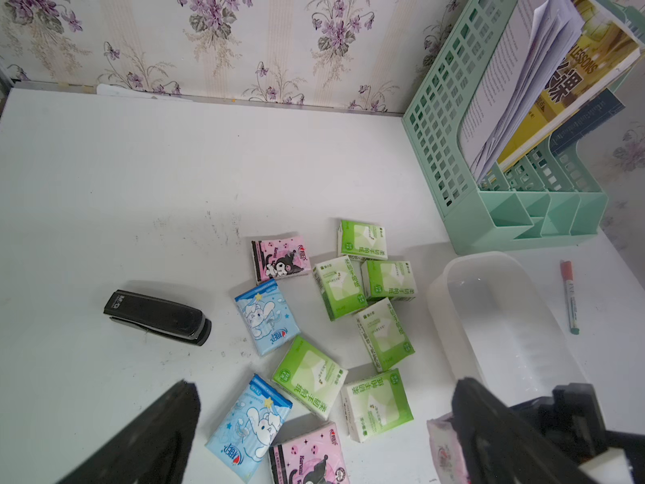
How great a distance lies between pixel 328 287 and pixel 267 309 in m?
0.084

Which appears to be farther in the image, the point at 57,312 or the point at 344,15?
the point at 344,15

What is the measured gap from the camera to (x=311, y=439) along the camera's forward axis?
0.294m

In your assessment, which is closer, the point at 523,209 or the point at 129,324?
the point at 129,324

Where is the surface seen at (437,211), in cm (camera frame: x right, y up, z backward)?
(22.1, 5.5, -51.7)

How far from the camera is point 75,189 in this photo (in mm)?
372

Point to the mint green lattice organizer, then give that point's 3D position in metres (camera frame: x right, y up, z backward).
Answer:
(440, 138), at (0.224, 0.184, -0.509)

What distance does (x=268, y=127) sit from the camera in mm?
507

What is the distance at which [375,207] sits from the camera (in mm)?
484

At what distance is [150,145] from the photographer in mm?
430

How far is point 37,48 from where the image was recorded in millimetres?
416

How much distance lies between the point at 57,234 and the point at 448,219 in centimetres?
58.2

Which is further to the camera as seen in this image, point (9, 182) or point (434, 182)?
point (434, 182)

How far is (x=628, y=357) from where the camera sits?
0.470 metres

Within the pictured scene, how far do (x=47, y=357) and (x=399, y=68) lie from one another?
0.703m

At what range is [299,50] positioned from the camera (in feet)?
1.646

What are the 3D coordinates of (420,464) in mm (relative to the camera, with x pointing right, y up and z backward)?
(119, -251, -329)

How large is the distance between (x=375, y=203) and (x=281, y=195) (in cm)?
16.9

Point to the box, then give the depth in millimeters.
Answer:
[437, 309], 385 millimeters

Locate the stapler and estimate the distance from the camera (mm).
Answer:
(157, 317), 291 mm
